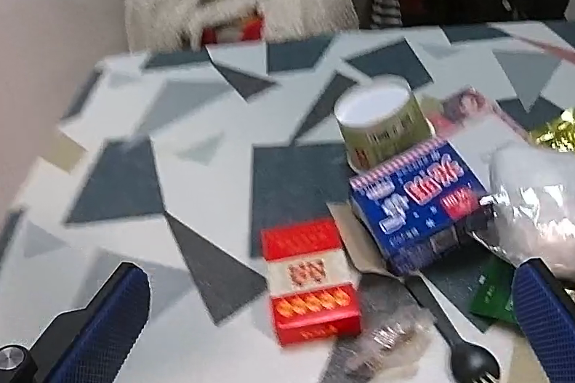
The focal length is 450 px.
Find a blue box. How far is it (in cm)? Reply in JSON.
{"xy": [420, 203], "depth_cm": 30.8}
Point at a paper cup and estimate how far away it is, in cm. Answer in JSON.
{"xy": [379, 123], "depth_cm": 36.7}
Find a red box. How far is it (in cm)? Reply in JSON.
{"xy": [310, 283], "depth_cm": 28.9}
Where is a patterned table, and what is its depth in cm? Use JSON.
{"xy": [156, 203], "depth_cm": 39.4}
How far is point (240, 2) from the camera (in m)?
0.885
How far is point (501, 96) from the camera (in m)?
0.499
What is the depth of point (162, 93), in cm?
56.3
